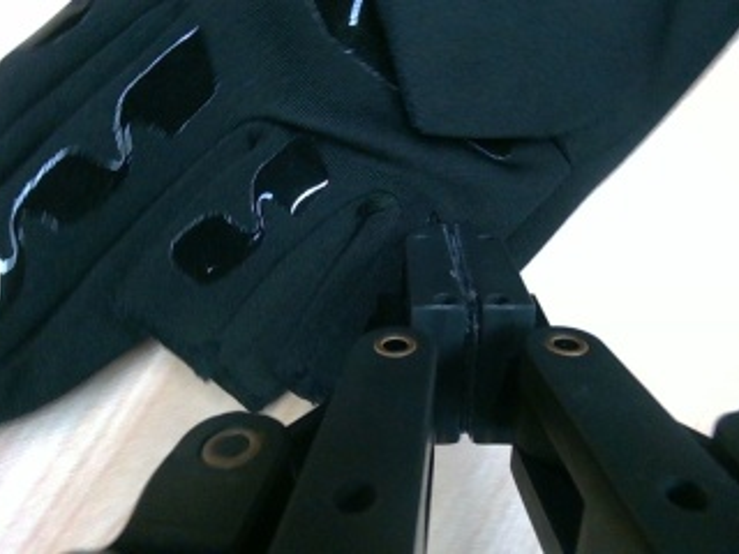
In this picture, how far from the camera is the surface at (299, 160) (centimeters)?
Approximately 9.5 cm.
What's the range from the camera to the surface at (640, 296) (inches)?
Approximately 4.7 in.
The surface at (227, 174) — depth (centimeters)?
Approximately 9.2 cm.
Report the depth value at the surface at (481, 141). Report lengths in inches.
Approximately 3.9 in.
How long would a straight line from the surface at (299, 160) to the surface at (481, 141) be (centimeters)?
Approximately 3.7 cm.
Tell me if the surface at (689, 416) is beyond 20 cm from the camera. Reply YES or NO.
NO.
